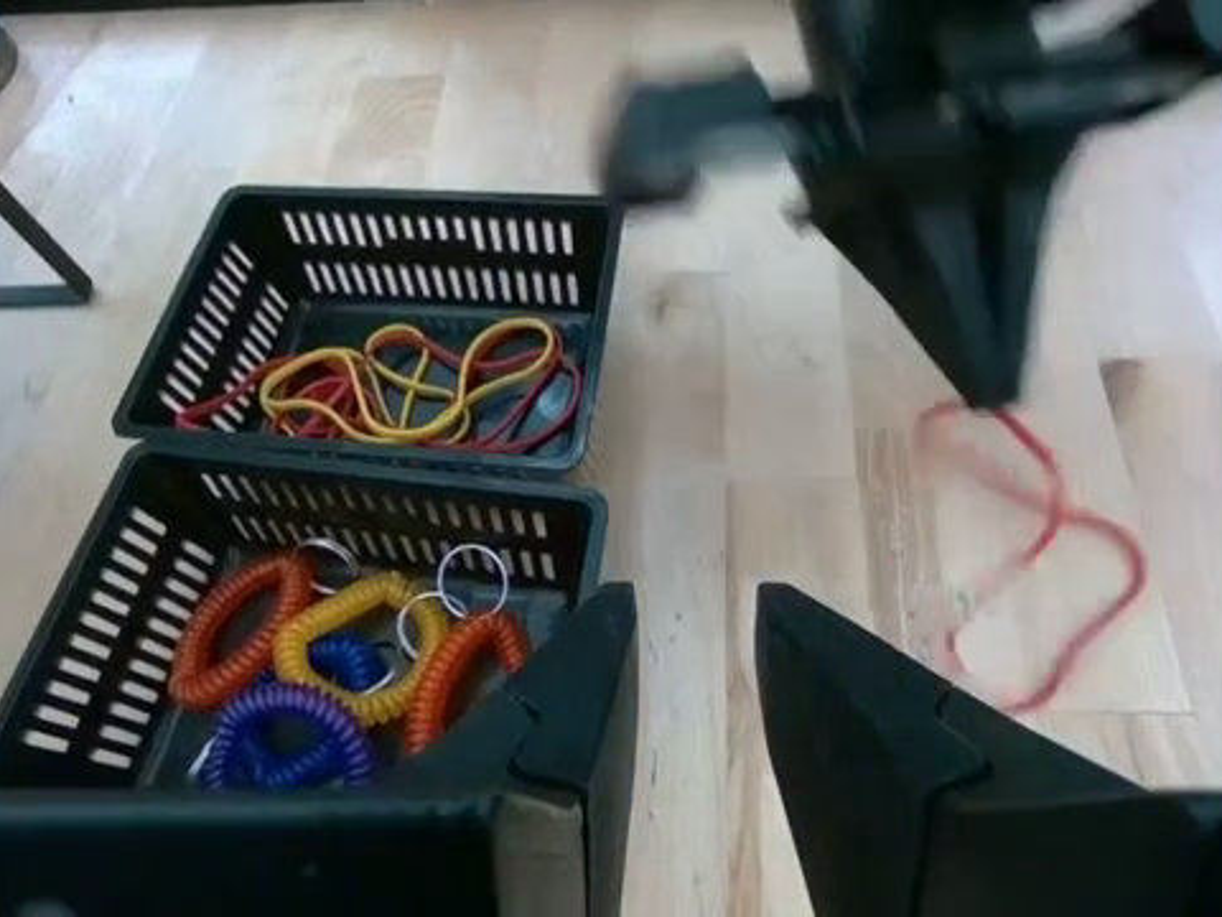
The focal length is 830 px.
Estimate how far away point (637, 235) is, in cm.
36.0
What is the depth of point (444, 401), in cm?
32.1
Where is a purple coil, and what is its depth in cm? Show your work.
Pixel: (243, 765)
Opposite edges: (215, 736), (365, 736)
Apparent size = 365 − 215 = 150 px
Physical size ≈ 4.5 cm
Distance from the camera = focal length × physical size ÷ apparent size = 830 × 4.5 ÷ 150 = 24.9 cm
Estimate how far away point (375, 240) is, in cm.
31.8
